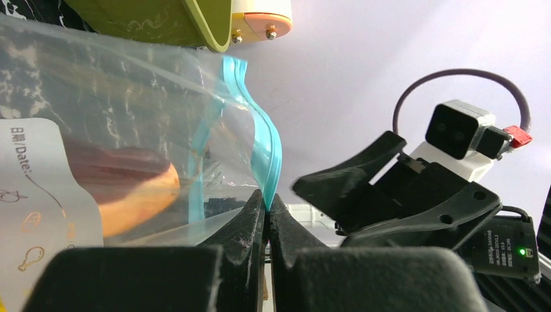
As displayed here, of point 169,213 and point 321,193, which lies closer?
point 169,213

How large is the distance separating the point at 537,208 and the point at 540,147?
193mm

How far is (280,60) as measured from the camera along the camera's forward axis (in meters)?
0.754

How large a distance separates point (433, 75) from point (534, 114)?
0.300 metres

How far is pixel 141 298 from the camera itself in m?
0.030

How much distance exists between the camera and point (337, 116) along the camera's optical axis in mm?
783

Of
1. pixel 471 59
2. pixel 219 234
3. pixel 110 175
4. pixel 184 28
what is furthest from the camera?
pixel 471 59

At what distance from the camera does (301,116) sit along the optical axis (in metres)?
0.790

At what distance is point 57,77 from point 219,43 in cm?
27.3

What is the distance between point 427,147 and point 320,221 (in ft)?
1.239

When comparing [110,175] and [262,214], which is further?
[110,175]

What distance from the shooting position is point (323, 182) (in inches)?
9.01

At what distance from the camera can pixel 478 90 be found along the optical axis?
29.27 inches

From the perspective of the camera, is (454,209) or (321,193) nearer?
(454,209)

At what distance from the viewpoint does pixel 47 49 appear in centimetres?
13.6

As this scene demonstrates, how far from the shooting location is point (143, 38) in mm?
343

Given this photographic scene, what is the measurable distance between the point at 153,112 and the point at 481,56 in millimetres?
865

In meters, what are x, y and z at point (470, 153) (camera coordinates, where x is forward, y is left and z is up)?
(0.236, -0.170, 0.004)

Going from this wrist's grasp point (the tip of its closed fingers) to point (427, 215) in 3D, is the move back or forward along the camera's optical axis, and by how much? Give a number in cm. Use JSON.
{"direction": "forward", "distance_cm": 3.9}

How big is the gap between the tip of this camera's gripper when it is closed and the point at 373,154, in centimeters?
14.2

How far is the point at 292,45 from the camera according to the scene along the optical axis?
740 millimetres

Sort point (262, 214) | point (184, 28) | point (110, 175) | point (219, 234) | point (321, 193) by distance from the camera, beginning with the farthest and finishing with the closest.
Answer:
point (184, 28) → point (321, 193) → point (110, 175) → point (262, 214) → point (219, 234)

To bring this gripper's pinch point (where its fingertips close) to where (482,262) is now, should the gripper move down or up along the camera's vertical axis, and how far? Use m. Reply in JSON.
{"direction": "down", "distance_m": 0.076}

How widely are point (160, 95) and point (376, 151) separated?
19.2cm

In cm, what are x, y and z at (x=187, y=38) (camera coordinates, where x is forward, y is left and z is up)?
(33.2, 9.9, 14.3)

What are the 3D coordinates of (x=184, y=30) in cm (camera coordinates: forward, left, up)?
(31.8, 9.7, 14.6)

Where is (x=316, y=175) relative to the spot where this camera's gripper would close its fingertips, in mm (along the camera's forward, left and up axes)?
(76, -38, 6)
